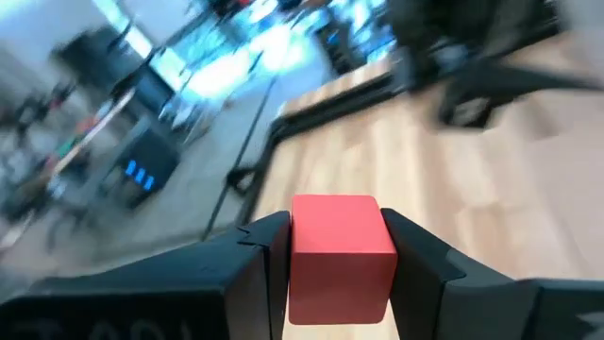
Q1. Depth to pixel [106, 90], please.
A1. 3.8 m

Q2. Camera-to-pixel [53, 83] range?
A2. 3.7 m

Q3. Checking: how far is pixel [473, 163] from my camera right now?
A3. 0.4 m

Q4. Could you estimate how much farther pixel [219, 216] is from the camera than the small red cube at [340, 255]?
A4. 2.2 m

